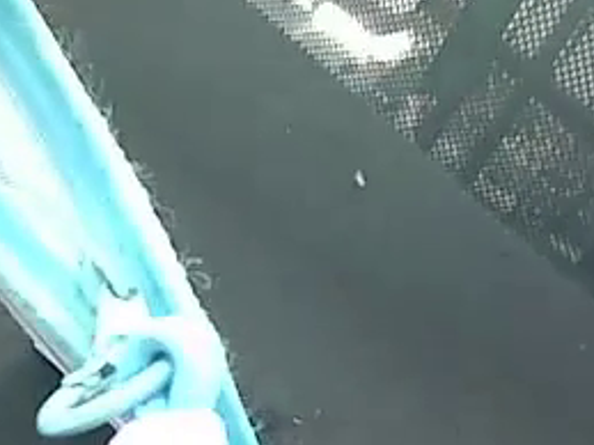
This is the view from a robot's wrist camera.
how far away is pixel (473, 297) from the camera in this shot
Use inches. 18.5 inches
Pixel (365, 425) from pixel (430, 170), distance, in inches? 6.9 inches
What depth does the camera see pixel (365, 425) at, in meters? 0.391 meters
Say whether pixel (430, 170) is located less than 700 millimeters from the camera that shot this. yes
